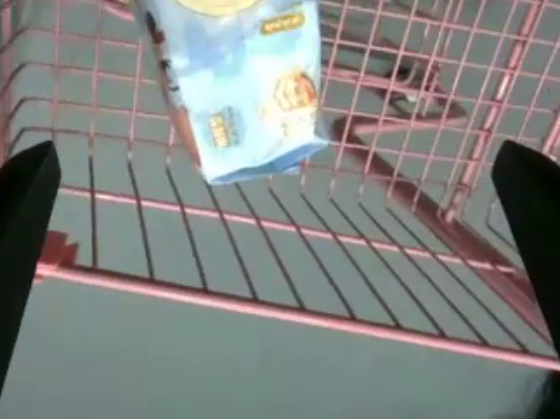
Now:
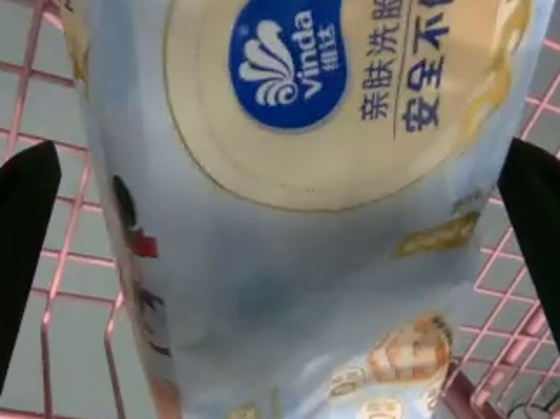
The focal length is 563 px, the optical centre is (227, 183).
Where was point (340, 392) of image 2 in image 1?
[264, 115]
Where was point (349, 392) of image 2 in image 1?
[269, 116]
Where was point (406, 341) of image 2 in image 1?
[291, 88]
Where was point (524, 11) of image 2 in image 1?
out of view
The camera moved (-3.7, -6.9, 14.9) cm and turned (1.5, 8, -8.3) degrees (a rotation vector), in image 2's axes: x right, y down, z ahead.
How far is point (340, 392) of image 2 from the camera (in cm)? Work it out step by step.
Same point in image 1: (264, 115)
Lens distortion: small
Without the rotation = (264, 115) rotated by (-1.5, -8, 8.3) degrees = (194, 130)
Shift in y = 130 − 392 = -262 px
Pixels from centre = 130 − 183 = -53 px
Depth = (focal length × move down − pixels from centre × move ahead) ÷ shift = (563 × (-6.9) − (-53) × 14.9) ÷ (-262) = (-3884.7 − (-789.7)) ÷ (-262) = -3095 ÷ (-262) = 11.8 cm
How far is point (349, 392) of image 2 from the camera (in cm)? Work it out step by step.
Same point in image 1: (269, 116)
Lens distortion: small
Without the rotation = (269, 116) rotated by (-1.5, -8, 8.3) degrees = (199, 132)
Shift in y = 132 − 392 = -260 px
Pixels from centre = 132 − 183 = -51 px
Depth = (focal length × move down − pixels from centre × move ahead) ÷ shift = (563 × (-6.9) − (-51) × 14.9) ÷ (-260) = (-3884.7 − (-759.9)) ÷ (-260) = -3124.8 ÷ (-260) = 12.0 cm
